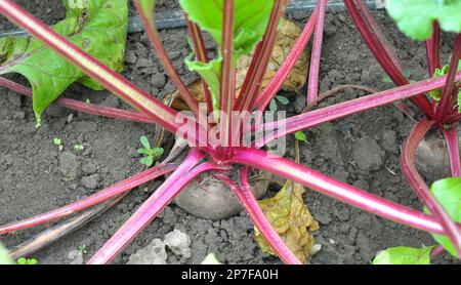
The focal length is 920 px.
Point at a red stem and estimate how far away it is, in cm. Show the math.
Pixel: (152, 207)
Opposite edges: (88, 263), (203, 156)
Size in pixels = sqrt((203 - 88)**2 + (263 - 156)**2) = 157 px
True size ~ 11.8 cm
Distance from the camera = focal length * true size / size in pixels = 920 * 11.8 / 157 = 69.1 cm
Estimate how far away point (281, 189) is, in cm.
77.2
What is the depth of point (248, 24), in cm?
64.2
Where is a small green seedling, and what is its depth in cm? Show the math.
Pixel: (149, 152)
Opposite edges: (142, 135), (153, 163)
Size in pixels = sqrt((153 - 142)**2 + (163 - 135)**2) = 30 px
True size ~ 2.5 cm
Distance from the camera = focal length * true size / size in pixels = 920 * 2.5 / 30 = 76.7 cm
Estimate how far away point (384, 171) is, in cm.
79.0
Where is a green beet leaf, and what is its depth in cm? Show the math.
Pixel: (404, 255)
Opposite edges: (373, 259), (429, 254)
Size in pixels = sqrt((429 - 373)**2 + (259 - 254)**2) = 56 px
True size ~ 4.1 cm
Distance from the camera = focal length * true size / size in pixels = 920 * 4.1 / 56 = 67.4 cm
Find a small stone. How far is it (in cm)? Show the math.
Pixel: (150, 254)
Opposite edges: (127, 262), (165, 249)
Size in pixels = sqrt((165 - 127)**2 + (262 - 249)**2) = 40 px
True size ~ 3.2 cm
Distance from the camera = focal length * true size / size in pixels = 920 * 3.2 / 40 = 73.6 cm
